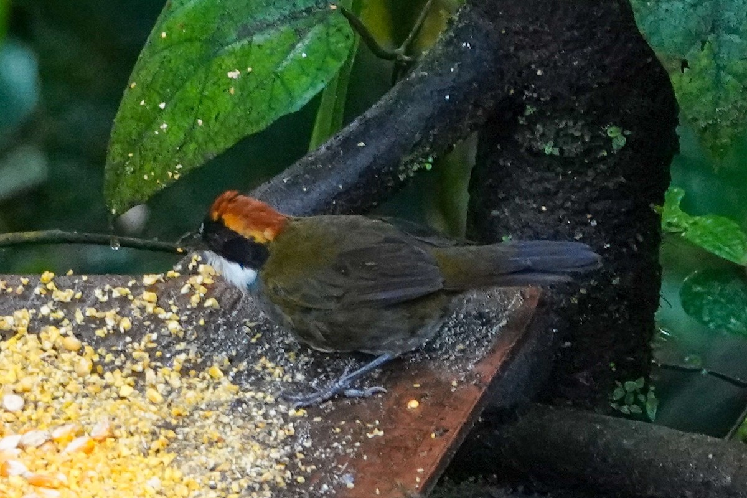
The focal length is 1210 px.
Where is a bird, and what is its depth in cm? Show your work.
Position in the image: (366, 277)
Edges: (208, 259), (593, 268)
Apparent size = √((593 - 208)² + (268 - 259)²) = 385 px
Physical size ≈ 17.4 cm
Distance from the camera = focal length × physical size / apparent size = 1210 × 17.4 / 385 = 54.7 cm
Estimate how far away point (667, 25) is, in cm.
41.5
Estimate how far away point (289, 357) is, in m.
0.545
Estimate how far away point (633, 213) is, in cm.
58.5
